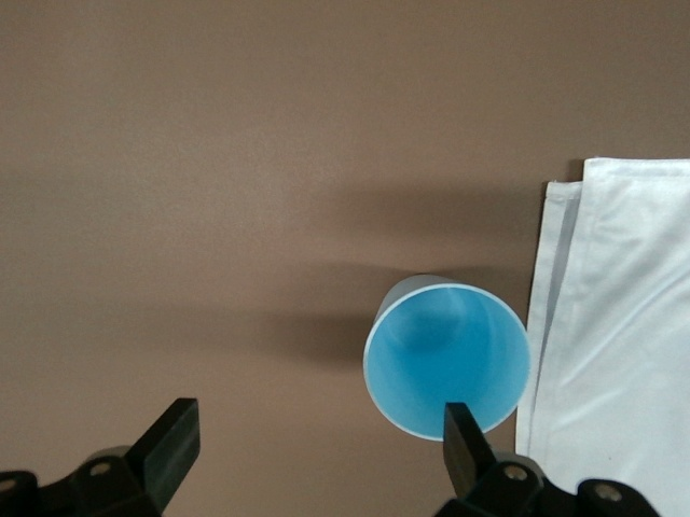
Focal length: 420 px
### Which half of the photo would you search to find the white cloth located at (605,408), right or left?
Right

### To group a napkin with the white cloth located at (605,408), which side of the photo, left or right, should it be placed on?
Right

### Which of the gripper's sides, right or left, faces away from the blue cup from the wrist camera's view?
Left

